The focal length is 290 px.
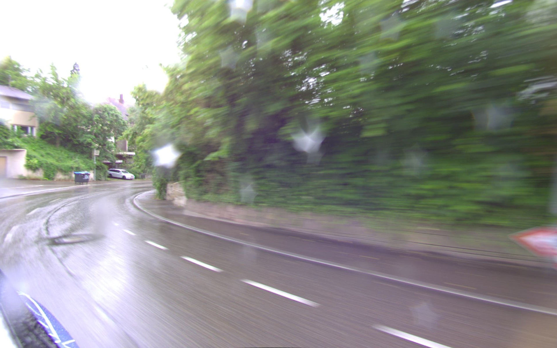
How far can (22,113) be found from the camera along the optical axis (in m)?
37.5

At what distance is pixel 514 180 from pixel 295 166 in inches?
172

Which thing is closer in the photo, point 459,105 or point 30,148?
point 459,105

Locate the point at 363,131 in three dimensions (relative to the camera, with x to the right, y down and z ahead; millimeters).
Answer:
(1835, -832, 5968)

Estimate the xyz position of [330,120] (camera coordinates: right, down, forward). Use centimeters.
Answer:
(110, -99, 561)

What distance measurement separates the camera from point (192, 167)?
11.3m

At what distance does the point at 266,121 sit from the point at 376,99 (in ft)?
10.0

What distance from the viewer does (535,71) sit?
3790mm

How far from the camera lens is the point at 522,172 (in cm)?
443

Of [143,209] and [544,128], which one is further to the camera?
[143,209]

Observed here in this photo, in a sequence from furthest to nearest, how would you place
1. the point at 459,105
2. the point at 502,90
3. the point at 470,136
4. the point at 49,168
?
the point at 49,168, the point at 470,136, the point at 459,105, the point at 502,90

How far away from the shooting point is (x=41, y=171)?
33127 millimetres

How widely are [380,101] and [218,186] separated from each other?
6.55 m

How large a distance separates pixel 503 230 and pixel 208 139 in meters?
7.88

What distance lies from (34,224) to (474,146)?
38.5ft

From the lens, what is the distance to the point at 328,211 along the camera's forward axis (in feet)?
22.8

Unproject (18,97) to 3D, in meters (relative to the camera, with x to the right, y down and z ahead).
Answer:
(-32.40, -9.33, 36.67)

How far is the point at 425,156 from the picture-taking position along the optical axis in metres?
5.33

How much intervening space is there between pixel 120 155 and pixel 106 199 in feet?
121

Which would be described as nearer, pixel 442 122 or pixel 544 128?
pixel 544 128

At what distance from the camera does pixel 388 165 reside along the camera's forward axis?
5.82 m

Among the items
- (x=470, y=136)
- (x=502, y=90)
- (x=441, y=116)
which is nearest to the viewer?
(x=502, y=90)

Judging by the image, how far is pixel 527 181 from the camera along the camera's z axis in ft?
14.6
